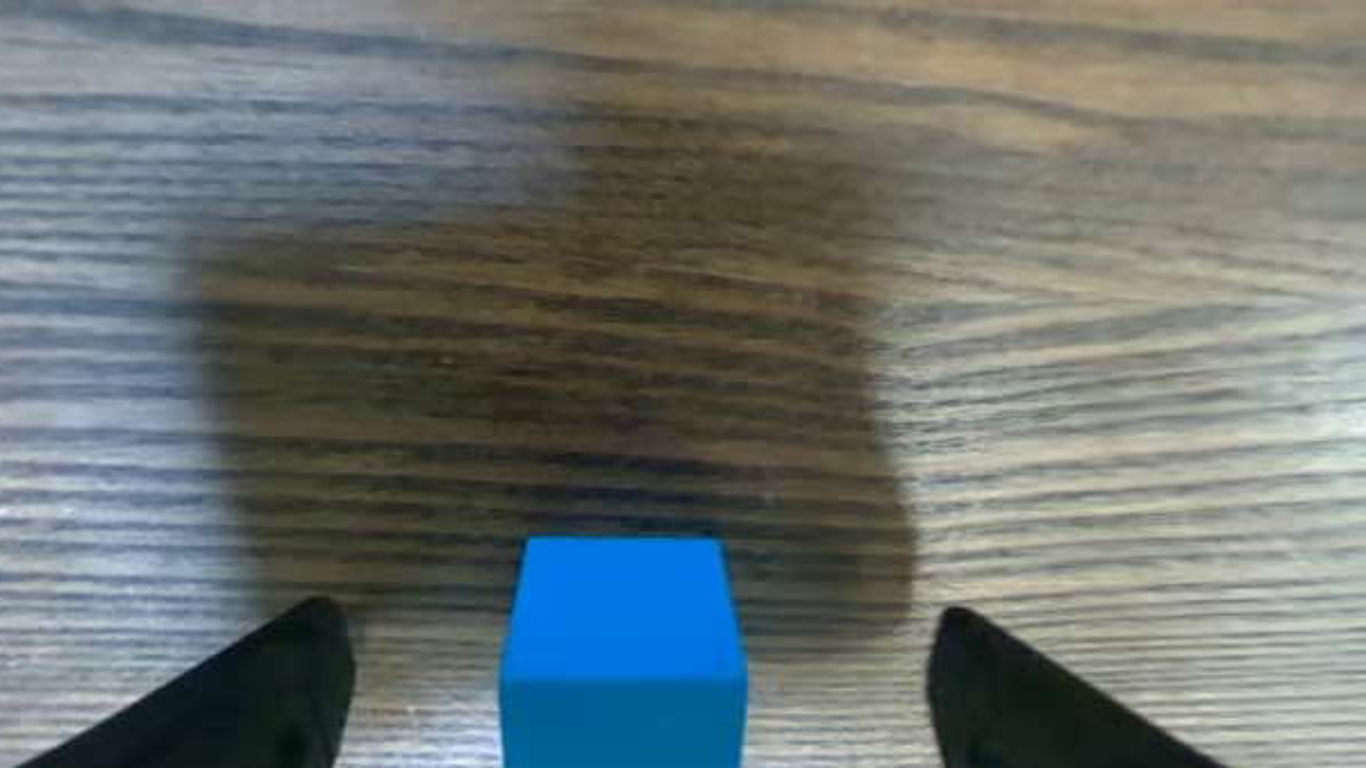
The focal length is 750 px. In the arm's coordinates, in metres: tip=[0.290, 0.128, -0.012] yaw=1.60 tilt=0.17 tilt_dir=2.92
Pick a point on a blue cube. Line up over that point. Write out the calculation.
Blue cube: at (626, 680)
Going straight down, the gripper lands at: (637, 645)
Error right in the image ~ -0.003 m
Error up in the image ~ 0.012 m (measured parallel to the ground, though from here the point appears below the landing spot)
Image right, in the arm's axes = (cos(yaw), sin(yaw)) = (cos(1.60), sin(1.60)) = (-0.029, 1.000)
Image up, in the arm's axes = (-sin(yaw), cos(yaw)) = (-1.000, -0.029)
Move = error right * image right + error up * image up = -0.003 * (-0.029, 1.000) + 0.012 * (-1.000, -0.029) = (-0.012, -0.003) m
Goal = tip + move = (0.290, 0.128) + (-0.012, -0.003) = (0.278, 0.125) m
Length of the move = sqrt((-0.012)**2 + (-0.003)**2) = 0.012 m
Lined up already (within 0.02 m)? 0.012 < 0.02, so yes
